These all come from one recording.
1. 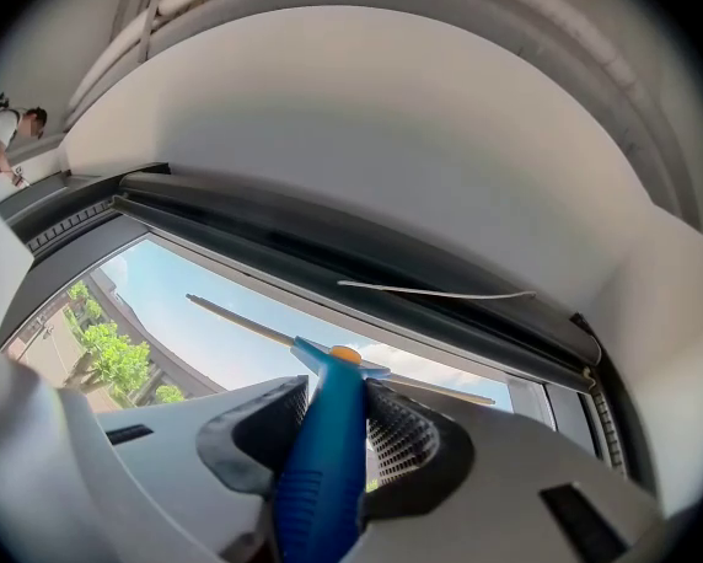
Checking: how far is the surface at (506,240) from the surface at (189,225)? That's roughly 372 mm.
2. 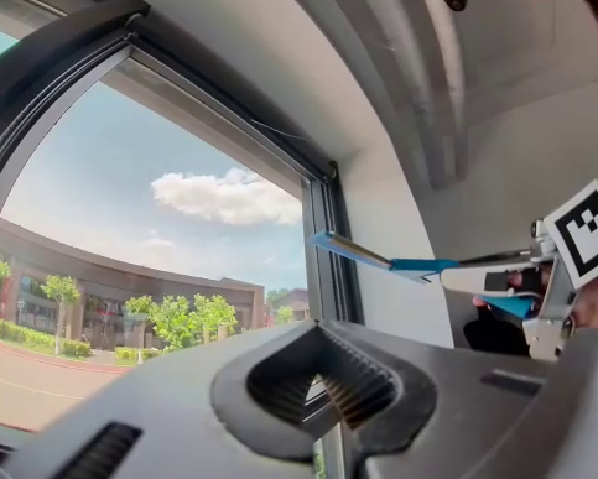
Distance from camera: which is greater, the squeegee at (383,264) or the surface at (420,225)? The surface at (420,225) is more distant.
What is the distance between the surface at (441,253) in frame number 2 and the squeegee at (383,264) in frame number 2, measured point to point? That's roughly 1333 mm.
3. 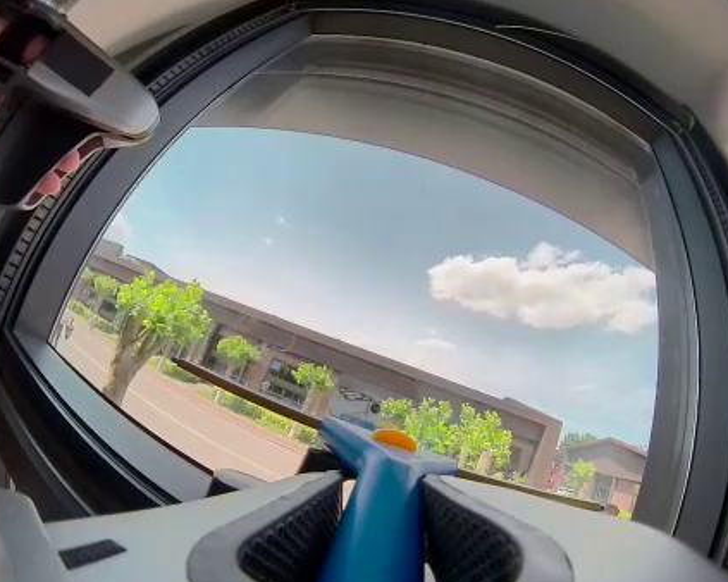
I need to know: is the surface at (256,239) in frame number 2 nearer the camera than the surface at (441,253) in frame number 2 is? yep
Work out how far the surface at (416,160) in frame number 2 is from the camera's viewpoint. The surface at (416,160) in frame number 2 sits about 1020 mm away.
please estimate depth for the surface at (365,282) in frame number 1 Maybe 141 mm.
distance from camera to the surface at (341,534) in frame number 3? It's roughly 60 mm from the lens.
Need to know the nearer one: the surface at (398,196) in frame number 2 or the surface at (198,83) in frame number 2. That would be the surface at (198,83) in frame number 2.
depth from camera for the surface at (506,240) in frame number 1 The depth is 206 mm.
